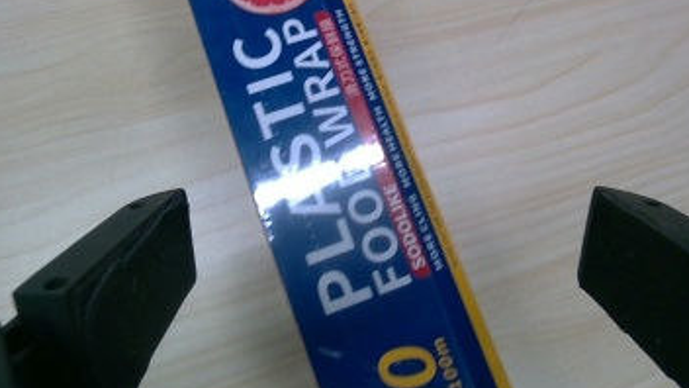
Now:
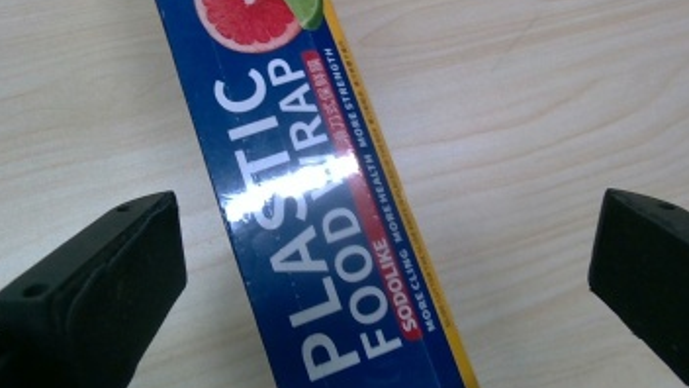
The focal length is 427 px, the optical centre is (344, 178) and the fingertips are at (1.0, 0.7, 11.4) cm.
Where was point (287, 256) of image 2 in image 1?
[303, 200]
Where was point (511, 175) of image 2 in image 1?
[515, 142]
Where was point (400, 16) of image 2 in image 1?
out of view
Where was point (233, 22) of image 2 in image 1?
out of view
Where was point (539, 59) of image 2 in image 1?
[541, 32]
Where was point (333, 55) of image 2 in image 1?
[344, 16]
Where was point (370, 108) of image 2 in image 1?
[379, 66]
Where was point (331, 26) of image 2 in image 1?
out of view
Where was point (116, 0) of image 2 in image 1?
out of view
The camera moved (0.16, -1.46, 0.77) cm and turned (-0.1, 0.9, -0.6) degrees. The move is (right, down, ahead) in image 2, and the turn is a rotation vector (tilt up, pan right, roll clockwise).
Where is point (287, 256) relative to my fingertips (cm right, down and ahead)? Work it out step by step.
Match in image 1: (303, 200)
Lens distortion: small
With the camera's turn undone = (303, 200) rotated by (0.1, -0.9, 0.6) degrees = (296, 199)
Shift in y = 199 − 256 = -57 px
Pixels from centre = 199 − 178 = 21 px
Depth = (focal length × move down − pixels from centre × move ahead) ÷ shift = (427 × (-1.46) − 21 × 0.77) ÷ (-57) = (-623.42 − 16.17) ÷ (-57) = -639.59 ÷ (-57) = 11.2 cm
Right of the camera = (x − centre x) × depth ÷ focal length = (287 − 344) × 11.2 ÷ 427 = -1.5 cm
Down from the camera = (y − centre y) × depth ÷ focal length = (256 − 178) × 11.2 ÷ 427 = 2.0 cm
From the fingertips = (right, down, depth) − fingertips = (-1.5, 2.0, 11.2) − (1.0, 0.7, 11.4) = (-2.5, 1.3, -0.2) cm
Would the fingertips close on that exact spot? maybe
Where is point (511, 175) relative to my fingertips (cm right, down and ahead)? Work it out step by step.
Match in image 1: (515, 142)
Lens distortion: small
With the camera's turn undone = (515, 142) rotated by (0.1, -0.9, 0.6) degrees = (508, 143)
Shift in y = 143 − 175 = -32 px
Pixels from centre = 143 − 178 = -35 px
Depth = (focal length × move down − pixels from centre × move ahead) ÷ shift = (427 × (-1.46) − (-35) × 0.77) ÷ (-32) = (-623.42 − (-26.95)) ÷ (-32) = -596.47 ÷ (-32) = 18.6 cm
Right of the camera = (x − centre x) × depth ÷ focal length = (511 − 344) × 18.6 ÷ 427 = 7.3 cm
Down from the camera = (y − centre y) × depth ÷ focal length = (175 − 178) × 18.6 ÷ 427 = -0.1 cm
From the fingertips = (right, down, depth) − fingertips = (7.3, -0.1, 18.6) − (1.0, 0.7, 11.4) = (6.3, -0.8, 7.2) cm
Would the fingertips close on that exact spot? no
